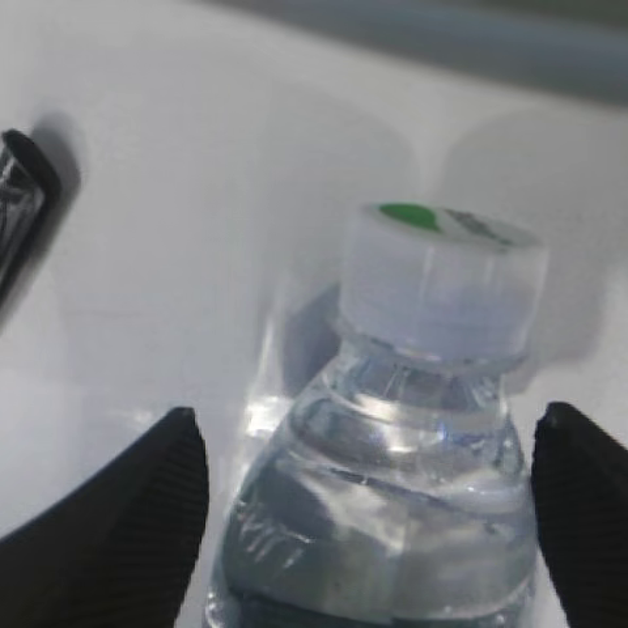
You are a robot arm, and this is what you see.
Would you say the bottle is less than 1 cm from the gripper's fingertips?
No.
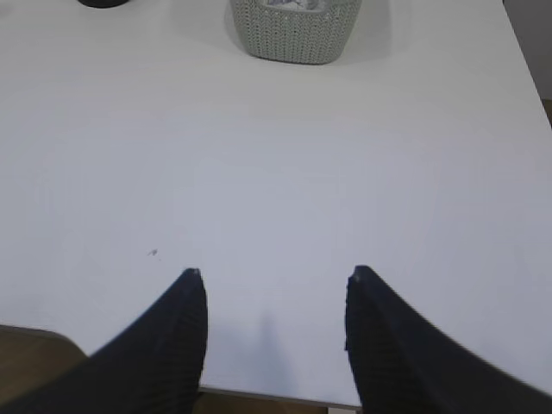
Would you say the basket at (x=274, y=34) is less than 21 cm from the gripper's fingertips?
No.
